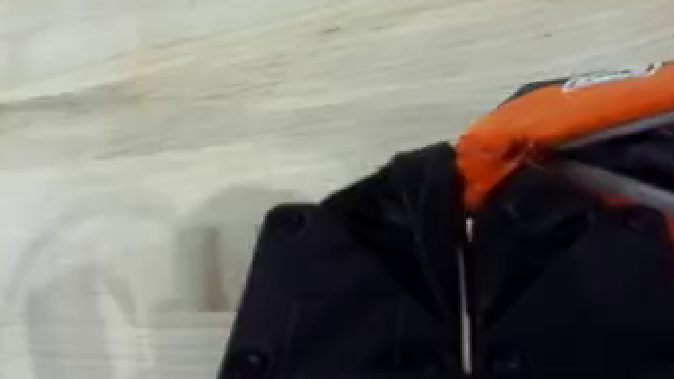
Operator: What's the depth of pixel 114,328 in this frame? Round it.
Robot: 45 centimeters.
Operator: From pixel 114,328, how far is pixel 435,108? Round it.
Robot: 23 centimeters.
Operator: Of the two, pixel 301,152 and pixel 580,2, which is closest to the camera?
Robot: Pixel 580,2.
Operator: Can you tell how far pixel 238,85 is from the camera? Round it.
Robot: 42 centimeters.
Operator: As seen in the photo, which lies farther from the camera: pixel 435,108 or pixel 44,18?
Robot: Pixel 44,18.
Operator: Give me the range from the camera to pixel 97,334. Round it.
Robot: 46 centimeters.
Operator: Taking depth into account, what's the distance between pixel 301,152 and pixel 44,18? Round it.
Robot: 23 centimeters.
